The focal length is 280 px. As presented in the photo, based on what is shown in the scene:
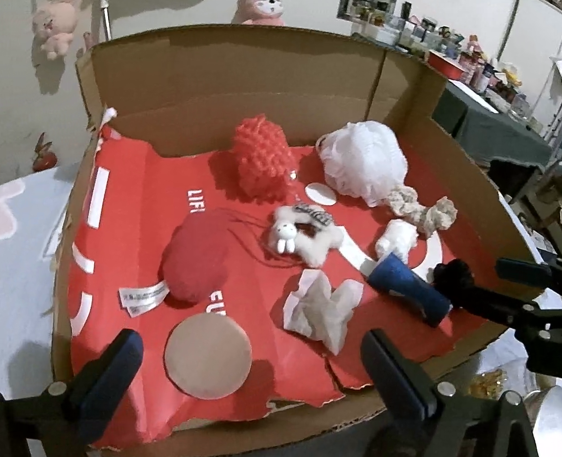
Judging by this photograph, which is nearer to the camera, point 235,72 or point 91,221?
point 91,221

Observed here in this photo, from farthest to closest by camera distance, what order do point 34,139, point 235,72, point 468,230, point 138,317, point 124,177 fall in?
point 34,139, point 468,230, point 235,72, point 124,177, point 138,317

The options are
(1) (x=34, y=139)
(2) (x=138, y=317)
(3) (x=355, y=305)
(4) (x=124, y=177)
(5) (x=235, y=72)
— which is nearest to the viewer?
(2) (x=138, y=317)

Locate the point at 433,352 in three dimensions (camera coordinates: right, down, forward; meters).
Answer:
(0.123, 0.092, 0.176)

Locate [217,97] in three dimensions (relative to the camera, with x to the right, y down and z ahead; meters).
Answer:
(-0.057, -0.126, 0.235)

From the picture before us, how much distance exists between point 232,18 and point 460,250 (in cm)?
107.5

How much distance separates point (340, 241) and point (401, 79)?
0.214 metres

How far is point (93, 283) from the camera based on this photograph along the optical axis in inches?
5.49

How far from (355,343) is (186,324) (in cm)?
11.5

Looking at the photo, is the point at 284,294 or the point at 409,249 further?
the point at 409,249

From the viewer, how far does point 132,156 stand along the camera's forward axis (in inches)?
8.65

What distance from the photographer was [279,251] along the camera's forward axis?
198 mm

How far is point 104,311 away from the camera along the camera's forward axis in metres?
0.135

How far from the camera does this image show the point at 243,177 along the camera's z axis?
0.233 meters

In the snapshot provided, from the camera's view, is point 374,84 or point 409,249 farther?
point 374,84

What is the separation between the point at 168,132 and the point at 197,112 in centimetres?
3.5

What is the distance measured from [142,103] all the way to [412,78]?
11.64 inches

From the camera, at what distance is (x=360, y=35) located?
0.961m

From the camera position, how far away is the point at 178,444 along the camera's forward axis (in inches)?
4.02

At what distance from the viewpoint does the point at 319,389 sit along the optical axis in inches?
5.86

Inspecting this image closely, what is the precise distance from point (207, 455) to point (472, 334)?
0.730 ft

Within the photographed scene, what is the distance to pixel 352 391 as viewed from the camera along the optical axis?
145 millimetres

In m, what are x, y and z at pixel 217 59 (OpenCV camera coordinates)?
(-0.051, -0.150, 0.206)
